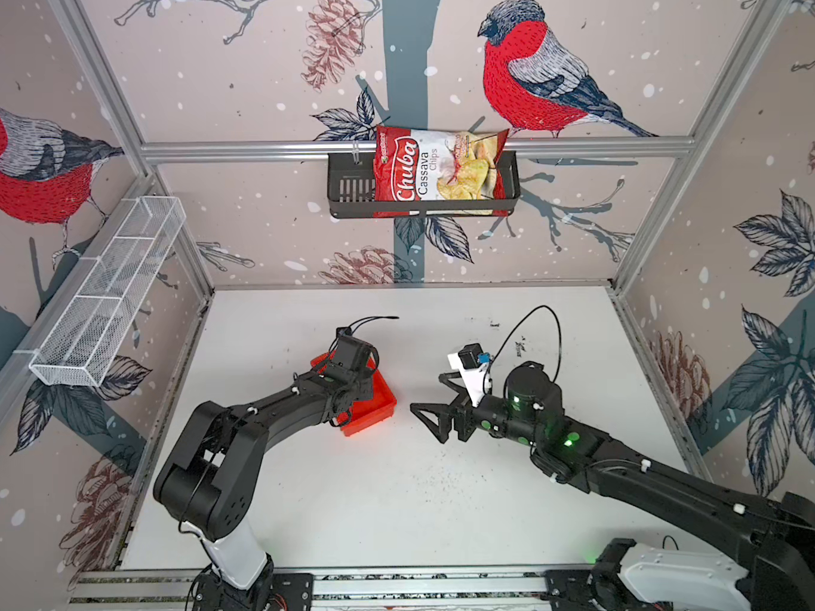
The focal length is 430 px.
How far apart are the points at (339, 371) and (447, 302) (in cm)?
55.8
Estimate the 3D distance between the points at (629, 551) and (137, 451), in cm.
96.5
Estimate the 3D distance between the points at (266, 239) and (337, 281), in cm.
22.7
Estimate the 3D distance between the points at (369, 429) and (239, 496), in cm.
49.2
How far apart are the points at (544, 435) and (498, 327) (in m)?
0.571
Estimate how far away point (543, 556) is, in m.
0.792
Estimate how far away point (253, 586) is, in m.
0.642
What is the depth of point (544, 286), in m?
1.269
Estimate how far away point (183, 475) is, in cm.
48.3
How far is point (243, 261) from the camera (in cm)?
121.0
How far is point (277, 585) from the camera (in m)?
0.756
